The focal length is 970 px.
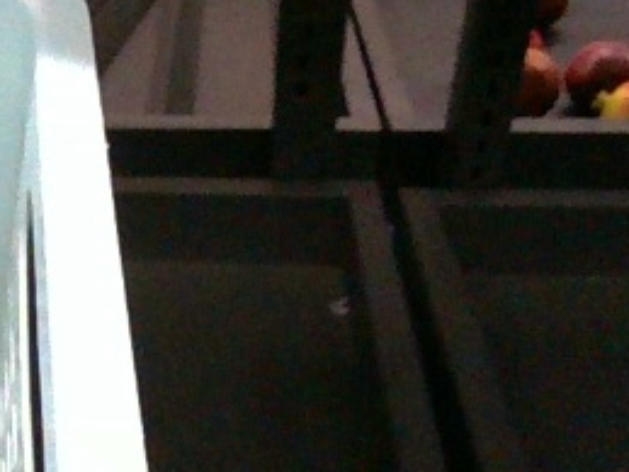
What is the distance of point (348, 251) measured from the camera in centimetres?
77.0

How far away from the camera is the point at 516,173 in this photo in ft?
2.738

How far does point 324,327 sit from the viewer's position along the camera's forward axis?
0.730 meters

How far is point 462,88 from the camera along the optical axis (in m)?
0.775

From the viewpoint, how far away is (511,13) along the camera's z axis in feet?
2.443

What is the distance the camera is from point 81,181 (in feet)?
0.748

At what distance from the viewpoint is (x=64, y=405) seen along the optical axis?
0.180 metres

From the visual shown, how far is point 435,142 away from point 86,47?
1.901 feet

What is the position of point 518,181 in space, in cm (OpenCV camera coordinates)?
(16.2, -4.3, 83.7)

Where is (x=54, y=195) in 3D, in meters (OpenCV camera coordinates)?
(-0.061, -0.010, 0.222)

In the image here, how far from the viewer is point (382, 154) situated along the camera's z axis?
81.4cm

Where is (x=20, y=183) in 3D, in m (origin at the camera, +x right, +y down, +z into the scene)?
(-0.095, -0.017, 0.306)

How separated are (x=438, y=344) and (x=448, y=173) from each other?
0.221m

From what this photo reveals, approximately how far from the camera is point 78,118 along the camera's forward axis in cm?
24.4
